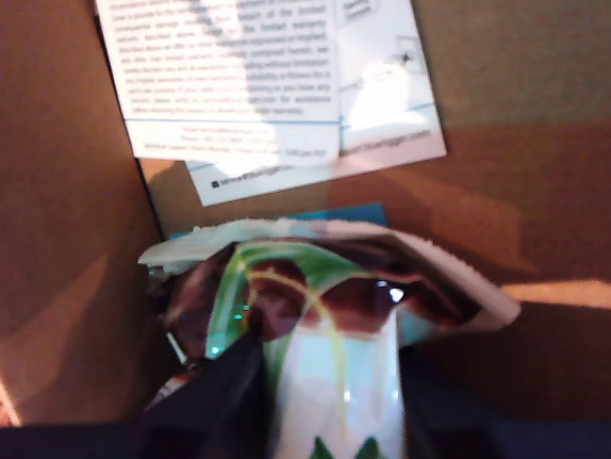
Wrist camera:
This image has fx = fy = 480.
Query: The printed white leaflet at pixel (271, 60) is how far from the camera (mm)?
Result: 127 millimeters or so.
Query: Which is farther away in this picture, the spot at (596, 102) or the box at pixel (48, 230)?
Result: the box at pixel (48, 230)
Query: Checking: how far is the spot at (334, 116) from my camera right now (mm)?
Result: The spot at (334, 116) sits about 125 millimeters away.
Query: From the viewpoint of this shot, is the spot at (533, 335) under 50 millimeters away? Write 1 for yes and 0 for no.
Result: 0
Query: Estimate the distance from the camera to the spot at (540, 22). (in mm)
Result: 98 millimeters.
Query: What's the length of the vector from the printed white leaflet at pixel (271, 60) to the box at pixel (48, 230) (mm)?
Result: approx 75 millimeters
